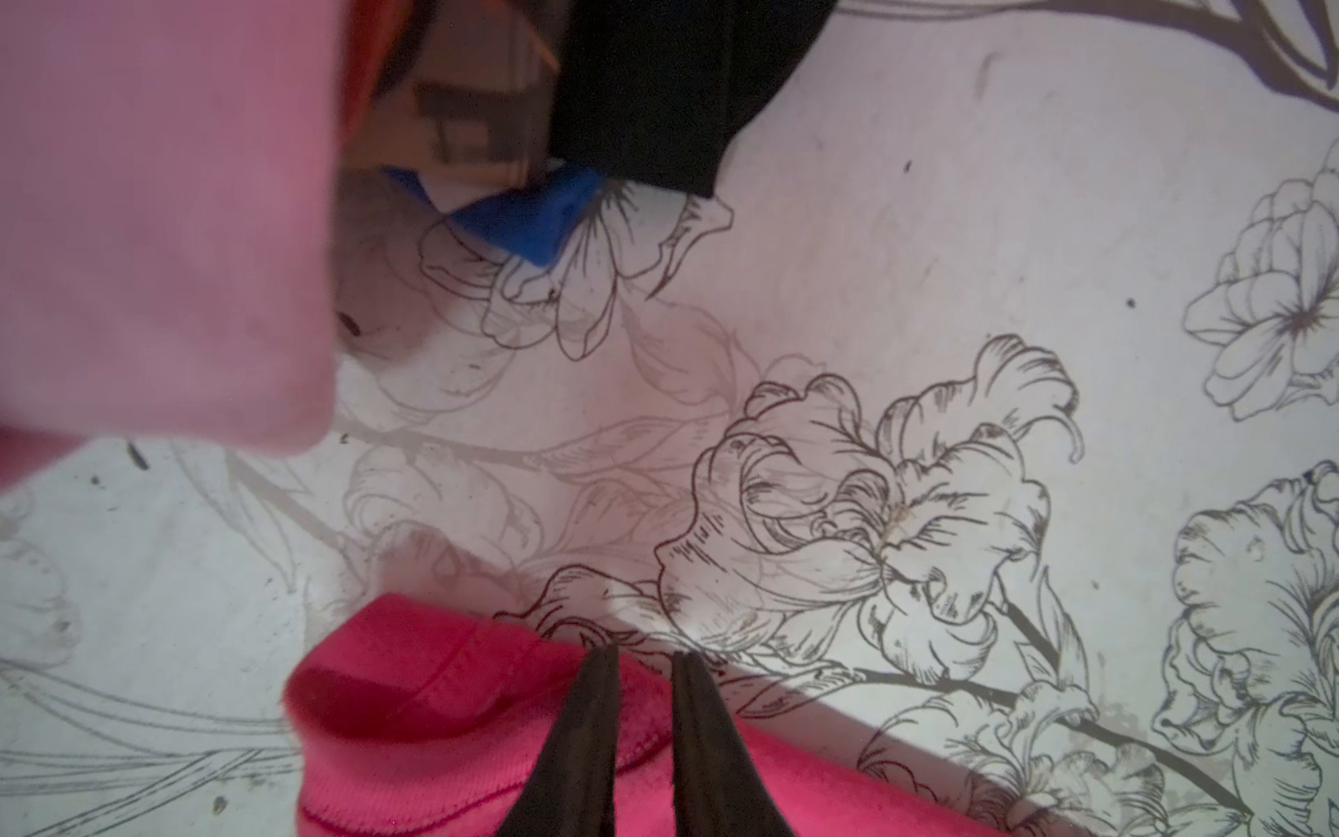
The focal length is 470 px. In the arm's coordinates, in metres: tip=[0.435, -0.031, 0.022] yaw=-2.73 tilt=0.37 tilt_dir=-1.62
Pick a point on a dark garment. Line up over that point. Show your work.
Dark garment: pixel (671, 71)
Spot straight below the gripper: (646, 656)
Offset right in the image ~ 0.002 m
Offset up in the image ~ 0.100 m
Image right, in the arm's axes = (cos(yaw), sin(yaw)) = (cos(-2.73), sin(-2.73)) = (-0.916, -0.400)
Image up, in the arm's axes = (-sin(yaw), cos(yaw)) = (0.400, -0.916)
Move = offset right * image right + offset up * image up = 0.002 * (-0.916, -0.400) + 0.100 * (0.400, -0.916) = (0.038, -0.092) m
Target = tip + move = (0.435, -0.031) + (0.038, -0.092) = (0.473, -0.123) m
Distance to move = sqrt(0.038**2 + (-0.092)**2) = 0.100 m
Lined up before the move (within 0.02 m)? 0.100 >= 0.02, so no
